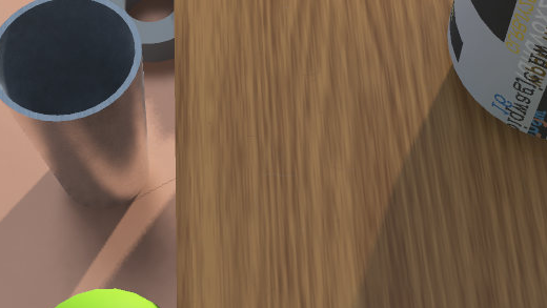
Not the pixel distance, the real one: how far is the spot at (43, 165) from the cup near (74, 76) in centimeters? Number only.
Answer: 6.5
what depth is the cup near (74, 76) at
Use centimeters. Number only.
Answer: 52.5
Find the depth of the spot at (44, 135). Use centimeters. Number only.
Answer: 46.4
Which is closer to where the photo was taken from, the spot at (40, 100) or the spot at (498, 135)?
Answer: spot at (498, 135)
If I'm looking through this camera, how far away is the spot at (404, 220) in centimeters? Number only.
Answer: 25.9
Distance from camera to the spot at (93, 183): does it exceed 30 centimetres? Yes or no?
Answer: Yes.
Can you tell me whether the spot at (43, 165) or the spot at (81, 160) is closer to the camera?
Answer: spot at (81, 160)
